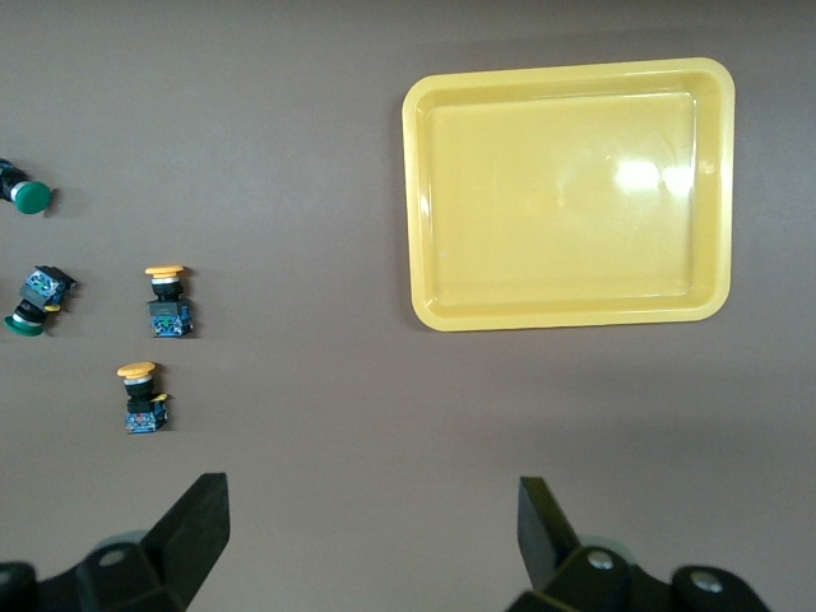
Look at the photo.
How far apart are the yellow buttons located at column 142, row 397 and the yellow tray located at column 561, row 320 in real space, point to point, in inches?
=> 19.1 in
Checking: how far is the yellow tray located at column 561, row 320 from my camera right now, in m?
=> 0.526 m
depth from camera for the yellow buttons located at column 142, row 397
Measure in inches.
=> 22.5 in
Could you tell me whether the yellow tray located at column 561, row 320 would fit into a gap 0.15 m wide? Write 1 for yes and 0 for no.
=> 0
